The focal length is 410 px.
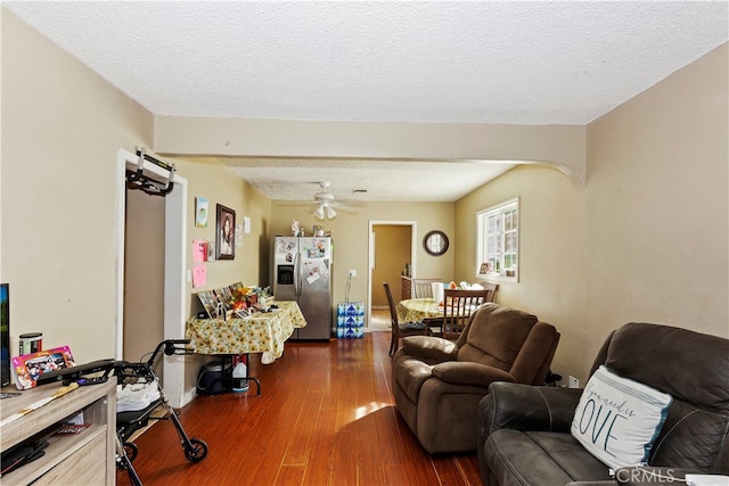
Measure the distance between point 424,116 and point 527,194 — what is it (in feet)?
5.92

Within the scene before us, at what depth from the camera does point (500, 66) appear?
2127 millimetres

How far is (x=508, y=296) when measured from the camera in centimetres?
466

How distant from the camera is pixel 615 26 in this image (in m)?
1.74

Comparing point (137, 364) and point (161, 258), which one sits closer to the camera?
point (137, 364)

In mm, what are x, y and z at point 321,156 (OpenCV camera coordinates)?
(-315, -638, 3023)

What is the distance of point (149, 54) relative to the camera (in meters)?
2.03

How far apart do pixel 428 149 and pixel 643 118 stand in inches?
52.2

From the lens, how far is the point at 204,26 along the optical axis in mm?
1764

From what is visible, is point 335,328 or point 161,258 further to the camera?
point 335,328

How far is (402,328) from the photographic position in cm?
519

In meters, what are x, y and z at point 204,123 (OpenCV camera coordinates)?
(-1.17, -0.87, 2.99)

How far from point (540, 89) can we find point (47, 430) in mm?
3024

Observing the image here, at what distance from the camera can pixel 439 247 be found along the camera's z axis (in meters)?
7.31

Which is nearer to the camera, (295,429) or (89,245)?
(89,245)

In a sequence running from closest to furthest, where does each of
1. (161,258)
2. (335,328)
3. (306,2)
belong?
(306,2)
(161,258)
(335,328)

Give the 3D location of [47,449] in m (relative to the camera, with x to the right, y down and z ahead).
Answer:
(-1.20, 0.78, 1.55)

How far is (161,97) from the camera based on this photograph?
262 centimetres

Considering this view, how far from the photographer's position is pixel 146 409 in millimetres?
2354

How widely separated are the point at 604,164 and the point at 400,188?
3323 millimetres

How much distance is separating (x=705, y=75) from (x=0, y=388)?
3370mm

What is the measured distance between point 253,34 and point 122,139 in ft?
4.20

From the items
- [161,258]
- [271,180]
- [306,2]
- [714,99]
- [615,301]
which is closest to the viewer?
[306,2]
